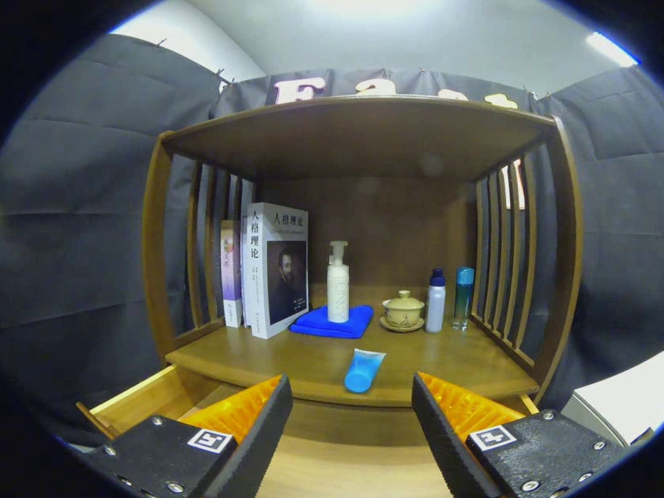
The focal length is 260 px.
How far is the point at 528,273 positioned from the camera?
0.28m

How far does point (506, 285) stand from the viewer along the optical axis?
37.6 cm

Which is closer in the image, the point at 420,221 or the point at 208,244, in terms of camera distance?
the point at 208,244

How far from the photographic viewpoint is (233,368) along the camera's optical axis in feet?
1.01

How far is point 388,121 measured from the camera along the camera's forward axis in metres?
0.28

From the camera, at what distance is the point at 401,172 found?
52.3cm

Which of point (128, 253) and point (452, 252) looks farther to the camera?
point (128, 253)

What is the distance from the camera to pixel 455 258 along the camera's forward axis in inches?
21.69

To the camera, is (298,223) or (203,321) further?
(298,223)

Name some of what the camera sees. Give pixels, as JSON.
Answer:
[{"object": "drawer", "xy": [342, 463]}]

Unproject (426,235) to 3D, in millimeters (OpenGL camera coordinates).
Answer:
(216, 38, -564)

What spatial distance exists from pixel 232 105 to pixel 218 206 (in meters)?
1.06

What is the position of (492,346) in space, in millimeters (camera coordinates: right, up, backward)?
(265, -182, -340)

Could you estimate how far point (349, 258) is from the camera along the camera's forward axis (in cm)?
59.9

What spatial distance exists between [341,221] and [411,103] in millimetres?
390

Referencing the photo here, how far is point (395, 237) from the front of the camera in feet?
1.90

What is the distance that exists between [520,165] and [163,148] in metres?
0.54

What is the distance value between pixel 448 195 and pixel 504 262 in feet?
0.81
